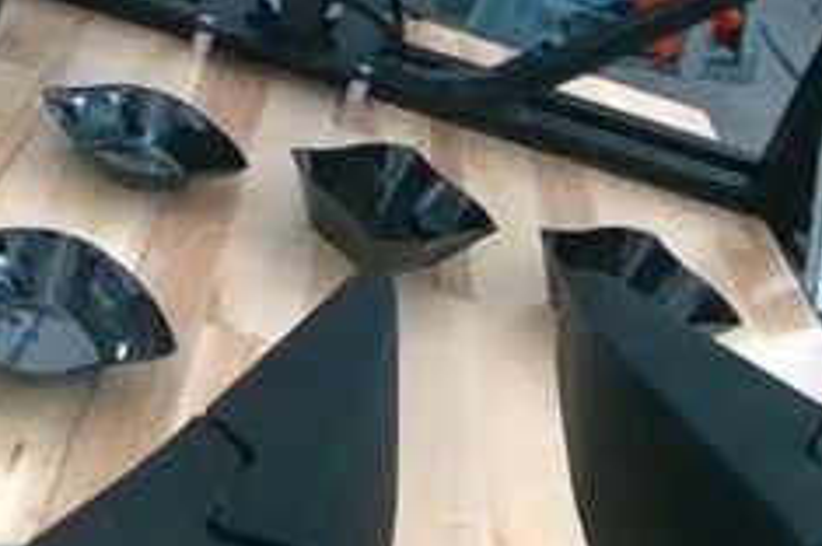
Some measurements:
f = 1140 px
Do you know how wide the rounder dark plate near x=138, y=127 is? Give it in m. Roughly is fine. 0.08 meters
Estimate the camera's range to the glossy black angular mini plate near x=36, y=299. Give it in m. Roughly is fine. Close to 0.45 meters.
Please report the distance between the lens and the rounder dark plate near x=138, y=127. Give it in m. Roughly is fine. Looks like 0.59 meters.
